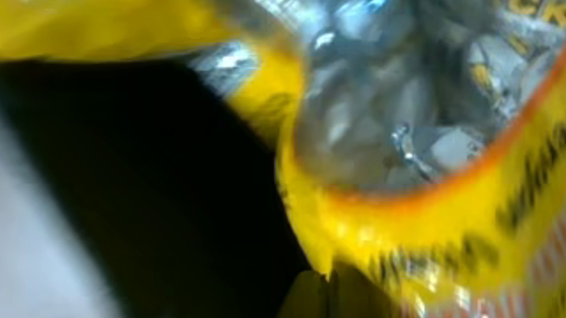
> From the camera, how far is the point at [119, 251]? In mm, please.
approx. 99 mm
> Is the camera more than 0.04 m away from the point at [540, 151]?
yes
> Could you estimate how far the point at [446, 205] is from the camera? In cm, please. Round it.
approx. 8 cm
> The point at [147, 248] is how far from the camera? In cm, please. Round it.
approx. 10 cm
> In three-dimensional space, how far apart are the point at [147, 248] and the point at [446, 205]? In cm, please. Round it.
approx. 5 cm
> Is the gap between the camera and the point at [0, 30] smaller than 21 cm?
yes
